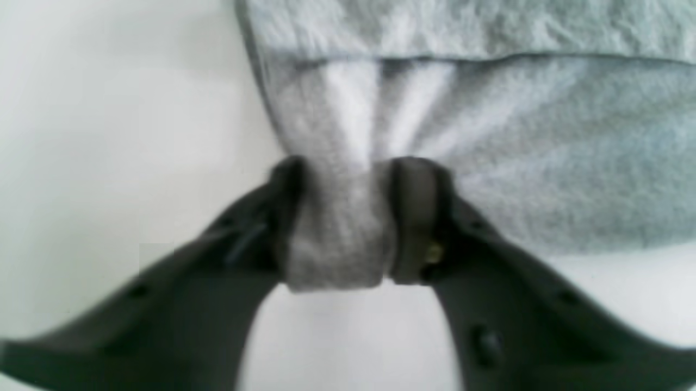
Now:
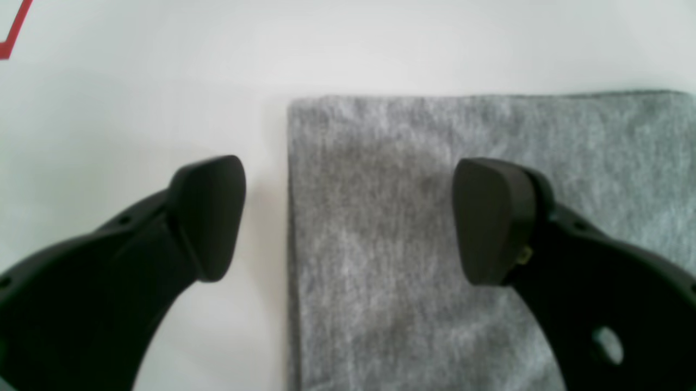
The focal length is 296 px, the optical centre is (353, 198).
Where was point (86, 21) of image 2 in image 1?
out of view
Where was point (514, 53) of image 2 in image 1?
out of view
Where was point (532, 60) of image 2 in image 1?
out of view
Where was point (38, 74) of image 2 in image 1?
out of view
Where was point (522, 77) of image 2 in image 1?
out of view
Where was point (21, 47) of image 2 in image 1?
out of view
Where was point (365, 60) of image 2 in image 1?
out of view
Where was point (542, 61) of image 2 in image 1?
out of view
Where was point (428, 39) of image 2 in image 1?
out of view
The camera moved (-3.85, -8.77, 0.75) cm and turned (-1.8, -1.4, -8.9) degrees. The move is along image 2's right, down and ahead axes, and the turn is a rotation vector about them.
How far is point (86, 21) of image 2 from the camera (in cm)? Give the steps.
Same point in image 1: out of view, so can't triangulate
Depth ≈ 12.4 cm
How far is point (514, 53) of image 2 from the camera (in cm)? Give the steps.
Same point in image 1: out of view, so can't triangulate
Depth ≈ 15.7 cm
